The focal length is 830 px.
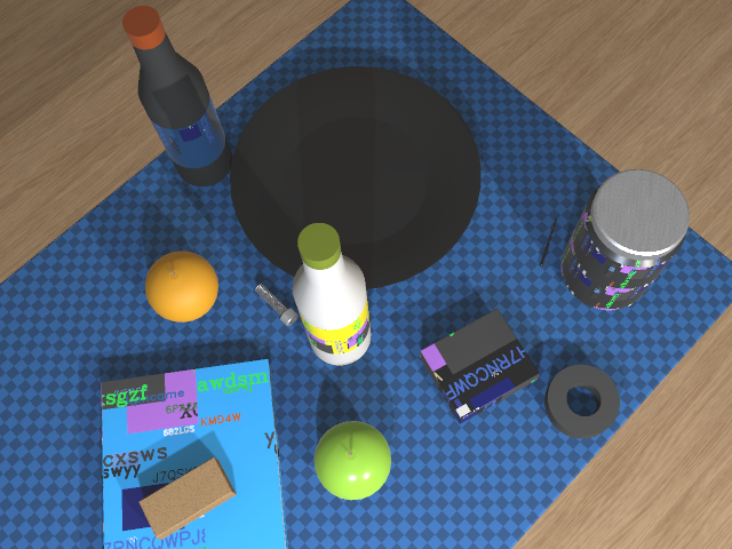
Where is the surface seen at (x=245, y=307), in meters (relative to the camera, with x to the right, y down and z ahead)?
(-0.119, 0.032, 0.824)

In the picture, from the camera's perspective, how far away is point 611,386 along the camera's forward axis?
30.01 inches

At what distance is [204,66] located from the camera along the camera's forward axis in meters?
1.989

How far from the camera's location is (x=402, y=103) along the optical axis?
889mm

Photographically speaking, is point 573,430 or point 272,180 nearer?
point 573,430

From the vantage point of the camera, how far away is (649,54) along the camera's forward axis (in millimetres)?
1957

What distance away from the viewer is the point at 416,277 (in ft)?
2.719

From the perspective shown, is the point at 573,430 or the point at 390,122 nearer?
the point at 573,430

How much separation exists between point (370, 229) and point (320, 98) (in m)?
0.160

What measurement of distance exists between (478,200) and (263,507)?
1.216 ft

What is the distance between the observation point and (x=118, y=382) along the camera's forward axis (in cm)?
78.1

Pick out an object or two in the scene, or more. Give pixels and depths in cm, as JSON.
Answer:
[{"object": "jar", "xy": [625, 238], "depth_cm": 68.4}, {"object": "plate", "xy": [357, 172], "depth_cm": 86.9}, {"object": "bottle", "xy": [331, 297], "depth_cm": 64.8}]

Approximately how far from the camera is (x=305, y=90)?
0.894 meters

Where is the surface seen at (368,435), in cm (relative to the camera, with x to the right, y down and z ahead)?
(0.2, 13.9, 71.8)

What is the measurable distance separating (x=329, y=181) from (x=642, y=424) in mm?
1055

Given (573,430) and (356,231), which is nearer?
(573,430)

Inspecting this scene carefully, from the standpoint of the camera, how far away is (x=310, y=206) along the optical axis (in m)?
0.857

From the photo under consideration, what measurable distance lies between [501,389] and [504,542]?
0.135 meters
